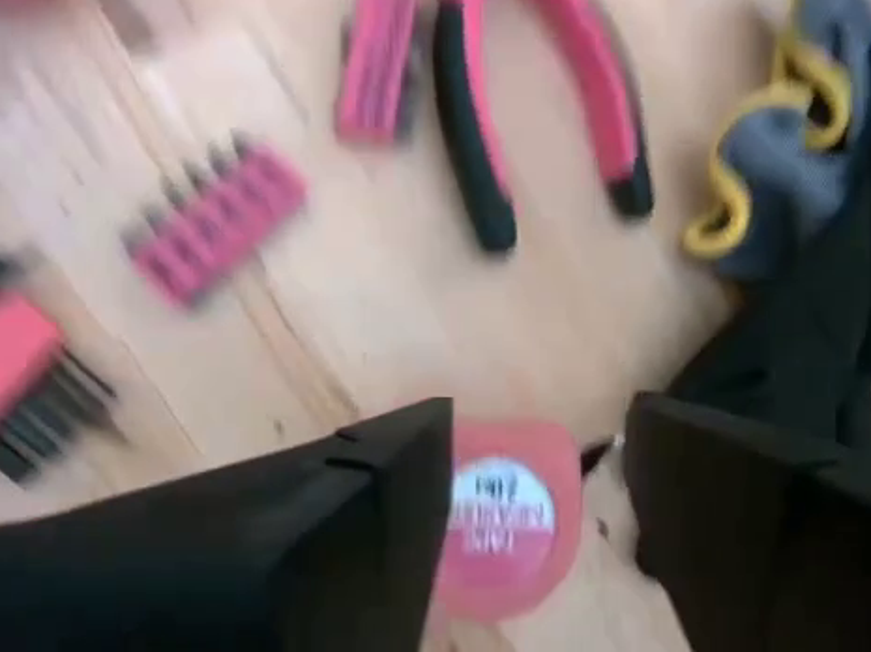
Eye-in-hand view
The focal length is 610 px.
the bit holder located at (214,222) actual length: 1.9 in
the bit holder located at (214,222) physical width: 1.1 in
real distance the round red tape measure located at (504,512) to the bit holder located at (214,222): 4.6 in
